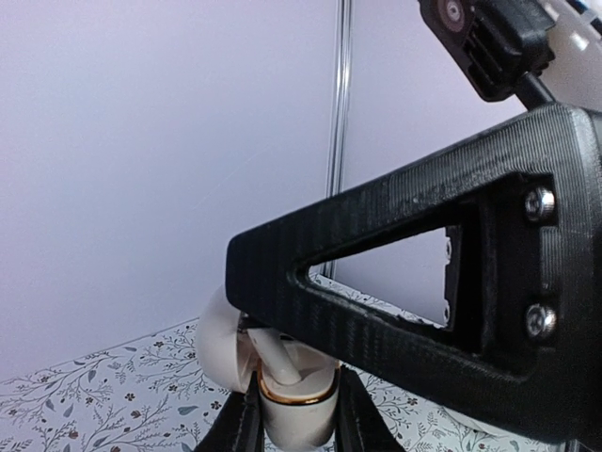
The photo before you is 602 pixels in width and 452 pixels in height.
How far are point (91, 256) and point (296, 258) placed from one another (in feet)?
1.762

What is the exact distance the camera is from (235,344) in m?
0.071

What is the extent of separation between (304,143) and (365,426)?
2.459ft

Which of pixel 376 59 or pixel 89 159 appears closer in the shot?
pixel 89 159

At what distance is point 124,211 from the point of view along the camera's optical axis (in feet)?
1.622

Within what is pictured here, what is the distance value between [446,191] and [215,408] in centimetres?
49.5

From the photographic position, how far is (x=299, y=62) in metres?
0.695

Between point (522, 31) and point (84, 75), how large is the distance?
1.763 ft

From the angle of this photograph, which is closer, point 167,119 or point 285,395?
point 285,395

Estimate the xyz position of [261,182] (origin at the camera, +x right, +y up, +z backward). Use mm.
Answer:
(-81, 88, -705)

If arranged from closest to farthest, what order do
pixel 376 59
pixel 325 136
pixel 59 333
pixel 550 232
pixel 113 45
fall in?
1. pixel 550 232
2. pixel 113 45
3. pixel 59 333
4. pixel 376 59
5. pixel 325 136

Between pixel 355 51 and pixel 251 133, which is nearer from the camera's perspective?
pixel 251 133

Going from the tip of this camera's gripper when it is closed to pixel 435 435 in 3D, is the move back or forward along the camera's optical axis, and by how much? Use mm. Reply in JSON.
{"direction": "forward", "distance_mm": 280}

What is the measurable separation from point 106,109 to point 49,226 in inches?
8.17

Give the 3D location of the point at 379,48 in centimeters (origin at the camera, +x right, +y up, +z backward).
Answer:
(20.4, 43.4, -70.7)

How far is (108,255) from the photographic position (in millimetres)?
488

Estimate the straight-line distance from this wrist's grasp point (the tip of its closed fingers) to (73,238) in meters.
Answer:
0.503

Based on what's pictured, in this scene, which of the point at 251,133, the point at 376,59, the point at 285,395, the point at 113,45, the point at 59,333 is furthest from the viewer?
the point at 376,59

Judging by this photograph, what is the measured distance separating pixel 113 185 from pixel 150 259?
15.6 cm

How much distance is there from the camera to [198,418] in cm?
39.7

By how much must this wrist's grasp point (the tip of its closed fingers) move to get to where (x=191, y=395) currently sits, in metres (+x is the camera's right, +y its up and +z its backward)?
(-0.171, -0.224, -0.348)

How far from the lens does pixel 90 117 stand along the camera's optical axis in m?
0.413

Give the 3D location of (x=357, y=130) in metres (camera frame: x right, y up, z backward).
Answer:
(0.155, 0.238, -0.803)

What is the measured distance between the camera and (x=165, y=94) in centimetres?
49.5

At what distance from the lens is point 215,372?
72mm

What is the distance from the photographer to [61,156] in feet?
1.292

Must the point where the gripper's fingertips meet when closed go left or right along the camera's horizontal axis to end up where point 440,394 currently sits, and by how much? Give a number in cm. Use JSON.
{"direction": "right", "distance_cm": 2.6}
